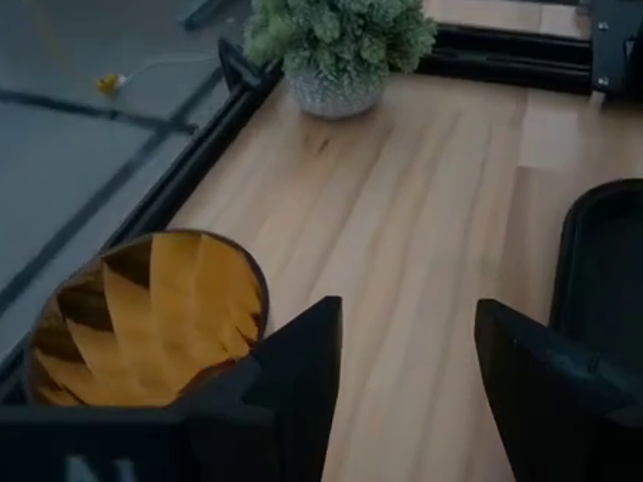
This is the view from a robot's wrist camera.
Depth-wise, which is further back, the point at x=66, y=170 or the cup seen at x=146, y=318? the point at x=66, y=170
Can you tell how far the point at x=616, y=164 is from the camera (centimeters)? around 34.7 cm
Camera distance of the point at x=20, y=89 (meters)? around 2.370 m
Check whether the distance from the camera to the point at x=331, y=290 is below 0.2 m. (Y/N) N
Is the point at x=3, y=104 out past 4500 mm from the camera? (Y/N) N
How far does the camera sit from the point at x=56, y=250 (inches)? around 65.0 in
